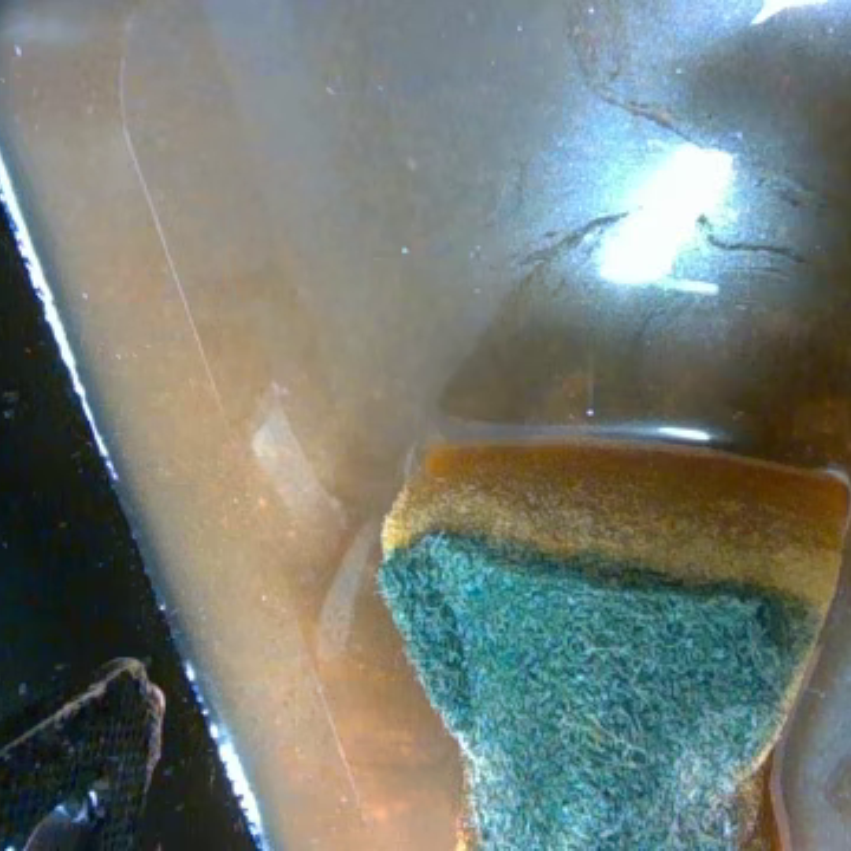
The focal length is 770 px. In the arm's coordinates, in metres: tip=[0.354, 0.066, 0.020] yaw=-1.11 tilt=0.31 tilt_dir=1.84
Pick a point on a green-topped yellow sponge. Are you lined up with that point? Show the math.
Green-topped yellow sponge: pixel (594, 639)
Going straight down, the gripper lands at: (516, 703)
Gap right in the image ≈ 0.010 m
Gap up in the image ≈ 0.014 m
Image right, in the arm's axes = (cos(yaw), sin(yaw)) = (cos(-1.11), sin(-1.11)) = (0.445, -0.896)
Image up, in the arm's axes = (-sin(yaw), cos(yaw)) = (0.896, 0.445)
Move = gap right × image right + gap up × image up = 0.010 × (0.445, -0.896) + 0.014 × (0.896, 0.445) = (0.017, -0.003) m
Target = tip + move = (0.354, 0.066) + (0.017, -0.003) = (0.371, 0.063) m
Distance to move = √(0.017² + (-0.003)²) = 0.017 m
Lined up (within 0.02 m)? 0.017 < 0.02, so yes
